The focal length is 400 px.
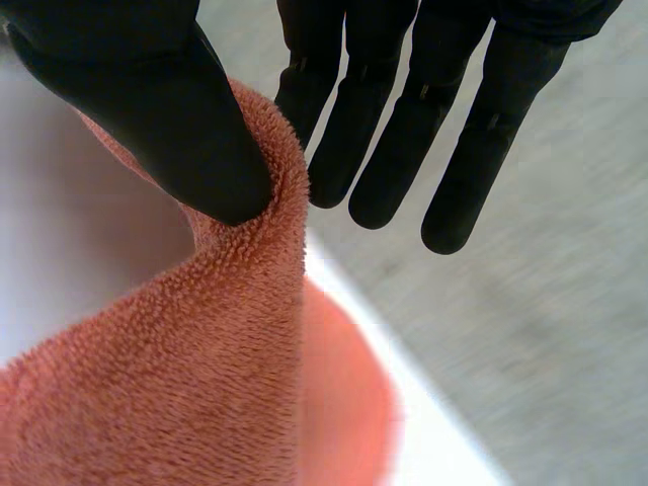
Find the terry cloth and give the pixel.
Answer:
(203, 374)

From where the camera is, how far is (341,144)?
0.437 ft

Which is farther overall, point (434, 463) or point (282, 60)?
point (282, 60)

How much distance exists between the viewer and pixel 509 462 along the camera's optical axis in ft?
1.667

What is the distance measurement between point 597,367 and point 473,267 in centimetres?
17.6

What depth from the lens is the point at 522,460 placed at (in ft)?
1.641

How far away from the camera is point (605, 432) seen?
1.482 feet

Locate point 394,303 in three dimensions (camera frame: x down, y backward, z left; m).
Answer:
(0.095, -0.596, -0.110)

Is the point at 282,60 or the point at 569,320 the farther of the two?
the point at 282,60

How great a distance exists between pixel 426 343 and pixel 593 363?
7.83 inches

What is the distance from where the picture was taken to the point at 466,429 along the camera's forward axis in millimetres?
528

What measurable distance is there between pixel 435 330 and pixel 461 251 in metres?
0.117

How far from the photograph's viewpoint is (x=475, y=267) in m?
0.528

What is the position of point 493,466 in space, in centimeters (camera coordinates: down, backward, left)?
(29.0, -50.5, -22.2)

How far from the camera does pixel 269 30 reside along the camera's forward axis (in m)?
0.711

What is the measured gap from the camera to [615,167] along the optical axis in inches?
17.35

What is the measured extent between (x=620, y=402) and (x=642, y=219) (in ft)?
0.676
